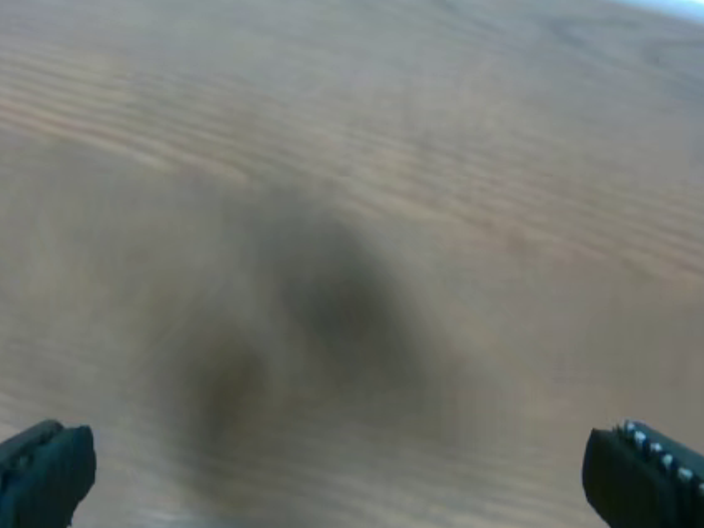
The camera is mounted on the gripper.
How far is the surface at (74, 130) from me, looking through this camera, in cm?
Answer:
About 34.1 centimetres.
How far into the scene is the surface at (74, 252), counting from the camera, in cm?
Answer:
About 30.3 centimetres.
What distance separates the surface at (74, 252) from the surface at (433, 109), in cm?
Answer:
About 26.5 centimetres.
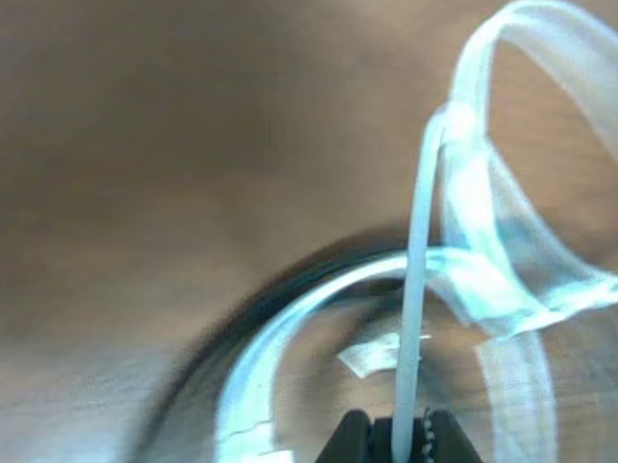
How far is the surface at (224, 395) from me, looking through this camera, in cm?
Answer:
About 17.7 centimetres.
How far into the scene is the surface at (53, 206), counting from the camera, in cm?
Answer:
About 16.5 centimetres.
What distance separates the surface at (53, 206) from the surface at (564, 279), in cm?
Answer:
About 19.1 centimetres.
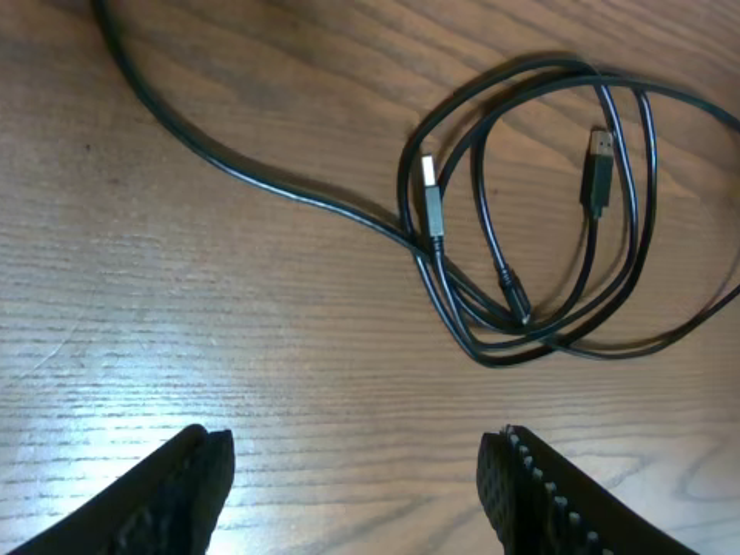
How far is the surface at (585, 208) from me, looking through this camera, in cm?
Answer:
About 27.5 centimetres.
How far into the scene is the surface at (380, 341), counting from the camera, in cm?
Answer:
About 23.4 centimetres.
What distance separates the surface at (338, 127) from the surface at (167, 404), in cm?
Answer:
About 13.0 centimetres.
